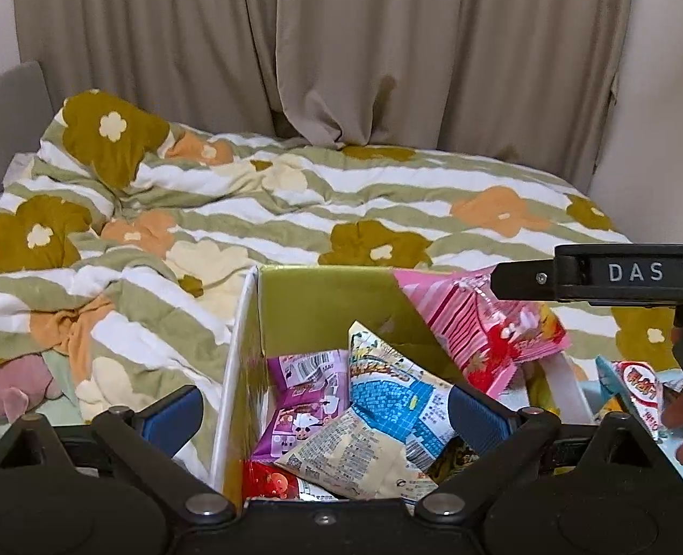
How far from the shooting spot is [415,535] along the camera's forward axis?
0.172 feet

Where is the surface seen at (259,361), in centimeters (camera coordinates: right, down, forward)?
(-6.6, 6.8, 31.6)

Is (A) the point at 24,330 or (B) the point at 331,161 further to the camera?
(B) the point at 331,161

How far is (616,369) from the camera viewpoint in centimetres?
34.1

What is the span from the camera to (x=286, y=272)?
31.1cm

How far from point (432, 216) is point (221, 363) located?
61.3 cm

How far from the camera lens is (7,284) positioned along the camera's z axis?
1.709 feet

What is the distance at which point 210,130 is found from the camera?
1.28m

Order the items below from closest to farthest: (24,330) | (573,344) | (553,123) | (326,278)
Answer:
(326,278) < (24,330) < (573,344) < (553,123)

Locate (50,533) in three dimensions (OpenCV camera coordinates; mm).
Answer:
(-45, 39, 40)

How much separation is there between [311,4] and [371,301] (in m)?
1.02

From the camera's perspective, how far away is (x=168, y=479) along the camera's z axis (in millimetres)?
64

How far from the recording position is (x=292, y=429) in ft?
0.82

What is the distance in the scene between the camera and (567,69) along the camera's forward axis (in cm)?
111.2

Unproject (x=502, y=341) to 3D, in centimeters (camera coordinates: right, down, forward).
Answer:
(10.6, 4.1, 24.6)

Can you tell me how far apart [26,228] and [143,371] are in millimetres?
505

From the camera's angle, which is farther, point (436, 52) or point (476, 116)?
point (476, 116)

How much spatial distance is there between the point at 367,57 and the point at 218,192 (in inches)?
24.32

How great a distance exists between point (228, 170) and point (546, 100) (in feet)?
3.62

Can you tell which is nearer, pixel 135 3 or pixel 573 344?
pixel 573 344

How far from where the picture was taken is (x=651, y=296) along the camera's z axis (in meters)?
0.11

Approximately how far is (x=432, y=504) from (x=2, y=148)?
131.4 cm

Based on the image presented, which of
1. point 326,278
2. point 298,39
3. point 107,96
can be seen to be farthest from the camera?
point 298,39
